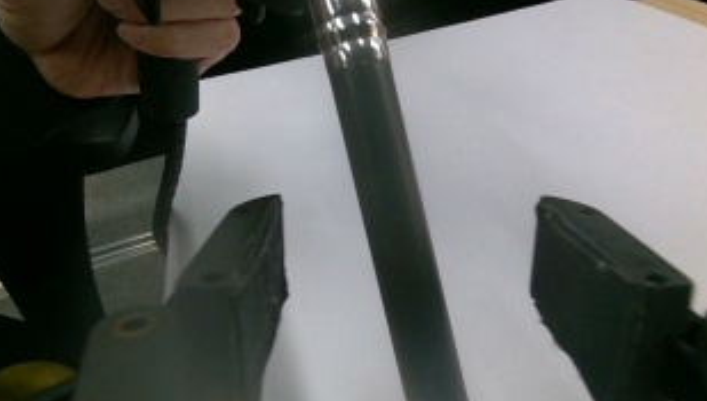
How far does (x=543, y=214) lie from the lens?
3.72 inches

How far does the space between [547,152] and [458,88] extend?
12.3cm

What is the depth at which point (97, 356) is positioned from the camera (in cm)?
6.2

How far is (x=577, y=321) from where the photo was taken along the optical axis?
0.08 metres

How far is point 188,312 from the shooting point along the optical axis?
0.07 meters

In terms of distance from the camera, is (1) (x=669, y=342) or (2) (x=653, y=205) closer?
(1) (x=669, y=342)

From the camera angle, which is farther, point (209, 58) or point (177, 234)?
point (177, 234)

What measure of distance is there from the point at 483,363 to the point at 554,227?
0.500ft

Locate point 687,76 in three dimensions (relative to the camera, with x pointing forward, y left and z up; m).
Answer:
(0.393, -0.271, 0.100)

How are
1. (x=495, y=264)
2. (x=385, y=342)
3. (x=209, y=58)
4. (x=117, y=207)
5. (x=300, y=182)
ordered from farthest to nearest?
1. (x=117, y=207)
2. (x=300, y=182)
3. (x=495, y=264)
4. (x=385, y=342)
5. (x=209, y=58)

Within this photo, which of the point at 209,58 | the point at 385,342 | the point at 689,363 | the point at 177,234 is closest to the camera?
the point at 689,363

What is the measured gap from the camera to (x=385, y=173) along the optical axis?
0.10 m

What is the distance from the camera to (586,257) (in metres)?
0.08

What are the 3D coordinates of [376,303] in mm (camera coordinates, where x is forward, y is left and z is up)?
(261, -12, -54)

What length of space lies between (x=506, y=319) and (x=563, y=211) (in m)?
0.16

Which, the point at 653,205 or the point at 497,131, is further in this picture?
the point at 497,131

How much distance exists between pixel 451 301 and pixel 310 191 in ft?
0.45

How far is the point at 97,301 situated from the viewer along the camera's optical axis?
1.498 ft

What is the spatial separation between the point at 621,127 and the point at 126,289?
1.20 metres

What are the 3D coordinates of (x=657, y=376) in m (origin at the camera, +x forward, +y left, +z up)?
(0.071, -0.044, -0.026)

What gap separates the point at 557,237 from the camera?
0.09 metres

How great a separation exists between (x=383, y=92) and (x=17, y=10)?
0.562 ft

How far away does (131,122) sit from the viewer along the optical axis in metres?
0.38
